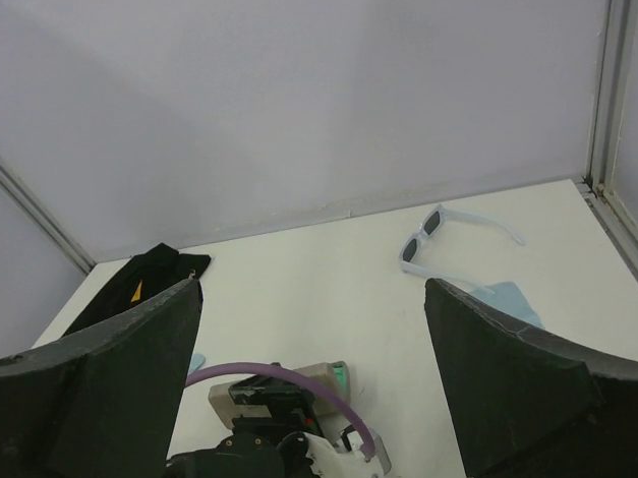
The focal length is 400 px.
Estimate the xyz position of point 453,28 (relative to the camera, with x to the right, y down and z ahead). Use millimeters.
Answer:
(203, -318, 598)

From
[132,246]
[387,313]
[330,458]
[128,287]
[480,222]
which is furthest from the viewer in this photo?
[132,246]

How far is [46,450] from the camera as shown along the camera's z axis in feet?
0.217

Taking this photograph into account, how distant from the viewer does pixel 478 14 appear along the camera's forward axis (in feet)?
1.908

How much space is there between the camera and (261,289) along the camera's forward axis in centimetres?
74.3

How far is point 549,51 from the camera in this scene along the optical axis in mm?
601

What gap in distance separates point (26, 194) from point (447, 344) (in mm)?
1082

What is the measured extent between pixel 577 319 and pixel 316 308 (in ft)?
1.207

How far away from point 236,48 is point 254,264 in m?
0.398

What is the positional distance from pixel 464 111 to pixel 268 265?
45.6 cm

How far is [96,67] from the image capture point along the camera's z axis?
706 millimetres

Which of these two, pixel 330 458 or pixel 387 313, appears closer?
pixel 330 458

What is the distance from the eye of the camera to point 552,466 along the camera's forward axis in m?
0.074

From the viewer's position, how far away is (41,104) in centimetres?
76.6

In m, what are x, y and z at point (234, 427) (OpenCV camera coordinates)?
(-0.087, 0.195, 0.406)

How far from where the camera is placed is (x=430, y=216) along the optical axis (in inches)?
27.26

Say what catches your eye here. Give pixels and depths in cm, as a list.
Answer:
- pale-framed sunglasses (421,238): 67.4 cm

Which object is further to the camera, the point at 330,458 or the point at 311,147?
the point at 311,147
